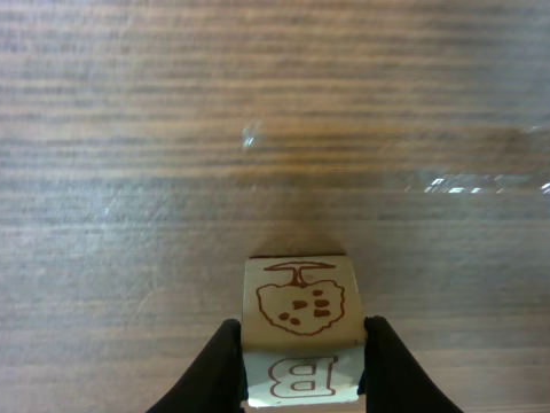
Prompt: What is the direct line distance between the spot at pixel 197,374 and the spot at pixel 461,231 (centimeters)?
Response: about 7.9 cm

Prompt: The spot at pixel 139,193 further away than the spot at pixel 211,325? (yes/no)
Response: no

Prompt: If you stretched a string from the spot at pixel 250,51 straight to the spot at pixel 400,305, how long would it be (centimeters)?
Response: about 9.2 cm

